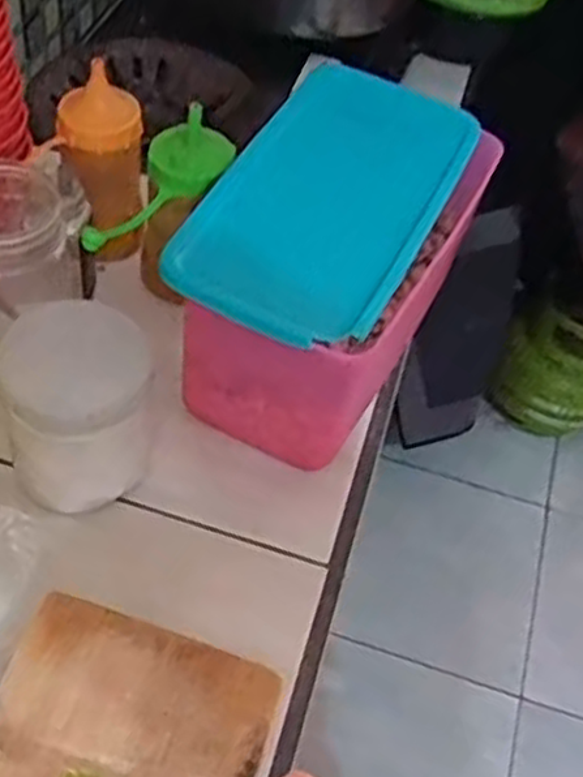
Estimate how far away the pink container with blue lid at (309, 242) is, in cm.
60.9
